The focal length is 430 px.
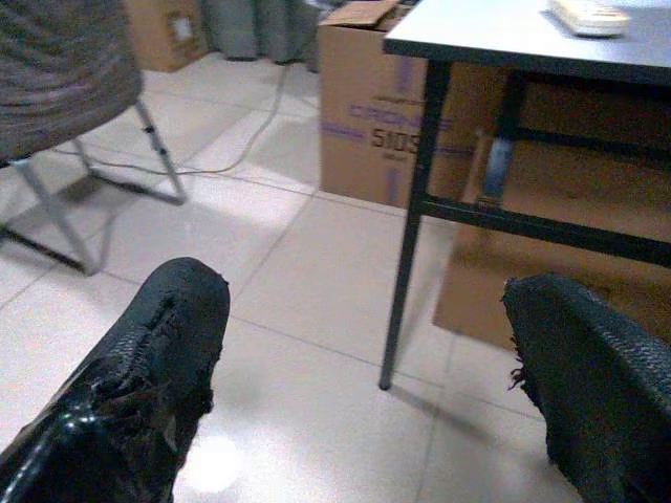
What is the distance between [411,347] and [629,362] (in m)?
0.968

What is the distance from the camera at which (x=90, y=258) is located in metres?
1.159

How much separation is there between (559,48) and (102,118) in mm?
1027

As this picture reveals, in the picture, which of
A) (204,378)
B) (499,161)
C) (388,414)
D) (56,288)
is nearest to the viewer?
(204,378)

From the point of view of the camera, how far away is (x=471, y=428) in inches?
33.81

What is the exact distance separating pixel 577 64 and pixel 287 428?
30.47 inches

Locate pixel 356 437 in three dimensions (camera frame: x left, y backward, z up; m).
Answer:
(-0.044, -0.847, -0.376)

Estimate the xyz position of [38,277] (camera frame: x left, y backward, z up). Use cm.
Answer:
(81.8, -118.0, -8.1)

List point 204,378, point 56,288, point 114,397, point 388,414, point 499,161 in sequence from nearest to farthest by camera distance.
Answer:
point 114,397 → point 204,378 → point 499,161 → point 388,414 → point 56,288

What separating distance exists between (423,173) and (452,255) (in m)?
0.332

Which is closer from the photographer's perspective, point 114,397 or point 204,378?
point 114,397

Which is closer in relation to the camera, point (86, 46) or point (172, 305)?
point (172, 305)

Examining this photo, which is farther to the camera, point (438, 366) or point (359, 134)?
point (359, 134)

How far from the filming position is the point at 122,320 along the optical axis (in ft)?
0.229

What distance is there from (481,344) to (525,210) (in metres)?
0.414

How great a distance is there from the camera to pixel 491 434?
85.1cm

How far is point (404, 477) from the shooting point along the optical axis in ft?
2.604

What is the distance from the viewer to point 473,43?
1.452 feet

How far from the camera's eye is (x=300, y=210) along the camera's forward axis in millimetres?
1355

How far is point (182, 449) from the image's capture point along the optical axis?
71 mm

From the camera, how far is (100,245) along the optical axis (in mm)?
1266

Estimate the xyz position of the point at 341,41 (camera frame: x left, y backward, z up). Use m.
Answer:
(-0.016, -1.088, 0.526)

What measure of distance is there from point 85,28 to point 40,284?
0.676m
